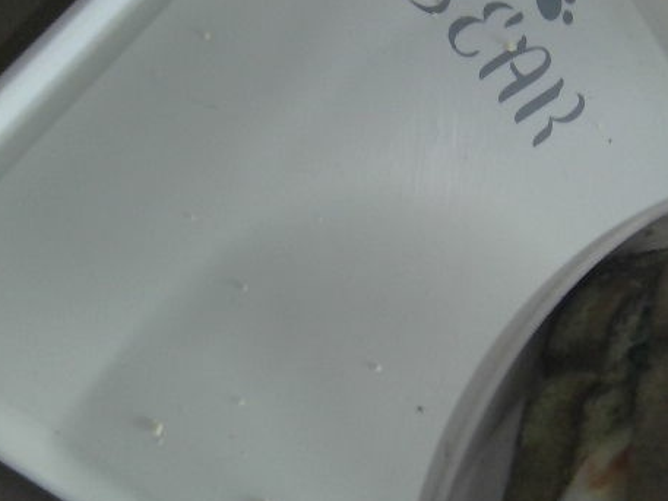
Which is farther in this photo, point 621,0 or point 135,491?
point 621,0

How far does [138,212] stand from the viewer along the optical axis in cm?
19.4

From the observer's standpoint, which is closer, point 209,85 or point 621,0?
point 209,85

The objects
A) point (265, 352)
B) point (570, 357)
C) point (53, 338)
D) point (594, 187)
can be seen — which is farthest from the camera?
point (594, 187)

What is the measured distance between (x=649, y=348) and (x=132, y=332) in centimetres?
13.5

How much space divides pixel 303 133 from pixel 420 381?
0.307ft

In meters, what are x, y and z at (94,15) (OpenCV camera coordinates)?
(-0.064, -0.063, 0.185)

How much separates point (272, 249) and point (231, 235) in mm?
14

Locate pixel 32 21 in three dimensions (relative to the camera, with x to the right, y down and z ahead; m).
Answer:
(-0.079, -0.060, 0.183)

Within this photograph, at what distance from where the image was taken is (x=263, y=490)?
212 millimetres

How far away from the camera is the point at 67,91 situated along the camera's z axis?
18.4 centimetres

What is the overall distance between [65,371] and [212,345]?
41mm

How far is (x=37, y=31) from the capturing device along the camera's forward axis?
18.3cm

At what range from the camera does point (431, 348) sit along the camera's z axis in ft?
0.772

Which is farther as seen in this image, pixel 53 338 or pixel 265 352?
pixel 265 352

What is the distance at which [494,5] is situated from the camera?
0.788ft

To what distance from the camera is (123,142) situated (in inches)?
7.54

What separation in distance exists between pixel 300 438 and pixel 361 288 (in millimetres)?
52

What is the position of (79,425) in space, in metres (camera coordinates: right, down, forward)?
(-0.070, 0.049, 0.189)

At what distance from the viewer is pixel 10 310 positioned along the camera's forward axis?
0.182 m

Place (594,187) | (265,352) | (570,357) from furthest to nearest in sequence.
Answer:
(594,187) → (265,352) → (570,357)

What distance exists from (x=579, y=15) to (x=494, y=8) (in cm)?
4.0

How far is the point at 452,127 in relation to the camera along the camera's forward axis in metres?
0.235
